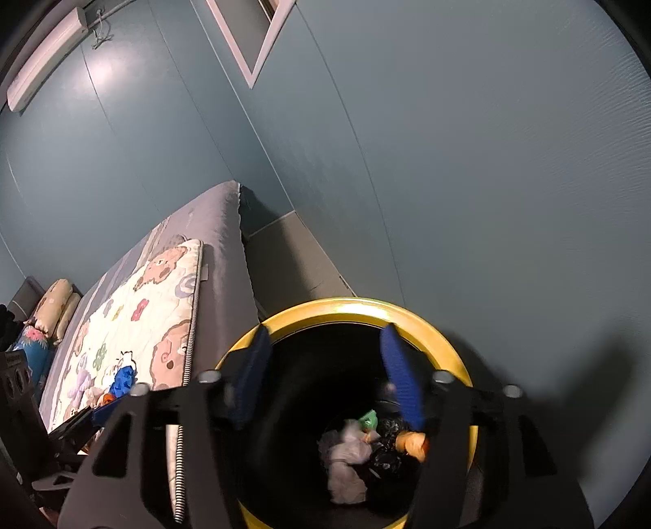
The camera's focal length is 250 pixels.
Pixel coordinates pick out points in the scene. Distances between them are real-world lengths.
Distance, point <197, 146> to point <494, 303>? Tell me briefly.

About 1.7 m apart.

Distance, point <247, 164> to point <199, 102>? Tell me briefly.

About 0.6 m apart.

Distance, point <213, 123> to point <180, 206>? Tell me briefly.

About 0.6 m apart.

